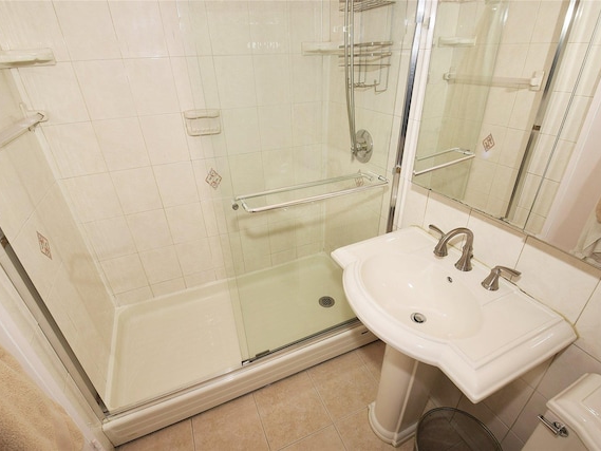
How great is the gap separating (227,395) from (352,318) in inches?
29.9

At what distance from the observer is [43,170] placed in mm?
1424

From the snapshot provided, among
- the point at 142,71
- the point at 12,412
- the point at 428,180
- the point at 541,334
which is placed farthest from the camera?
the point at 142,71

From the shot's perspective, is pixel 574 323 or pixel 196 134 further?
pixel 196 134

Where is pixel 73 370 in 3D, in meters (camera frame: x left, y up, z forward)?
(0.85, -0.54, 1.13)

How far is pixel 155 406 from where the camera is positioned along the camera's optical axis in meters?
1.33

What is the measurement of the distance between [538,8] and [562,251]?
68 centimetres

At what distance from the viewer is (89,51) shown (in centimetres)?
140

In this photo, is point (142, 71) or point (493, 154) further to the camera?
point (142, 71)

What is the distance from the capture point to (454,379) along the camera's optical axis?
718 millimetres

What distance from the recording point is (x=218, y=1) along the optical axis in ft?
4.36

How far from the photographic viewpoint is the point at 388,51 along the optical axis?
4.36ft

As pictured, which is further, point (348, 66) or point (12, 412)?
point (348, 66)

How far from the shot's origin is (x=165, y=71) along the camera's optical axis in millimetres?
1539

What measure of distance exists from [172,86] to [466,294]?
1669 millimetres

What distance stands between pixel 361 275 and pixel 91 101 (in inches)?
60.4

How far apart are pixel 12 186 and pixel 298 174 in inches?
47.1

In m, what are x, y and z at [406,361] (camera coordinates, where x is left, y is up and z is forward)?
(-0.39, -0.51, 1.10)

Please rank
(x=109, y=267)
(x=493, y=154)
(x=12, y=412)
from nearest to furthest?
(x=12, y=412) < (x=493, y=154) < (x=109, y=267)

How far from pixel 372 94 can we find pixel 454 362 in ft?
4.08

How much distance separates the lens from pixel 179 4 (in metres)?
1.38

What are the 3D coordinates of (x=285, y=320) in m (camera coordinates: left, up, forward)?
(0.08, -0.54, 1.69)

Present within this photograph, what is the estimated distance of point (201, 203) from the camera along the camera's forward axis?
6.24 ft
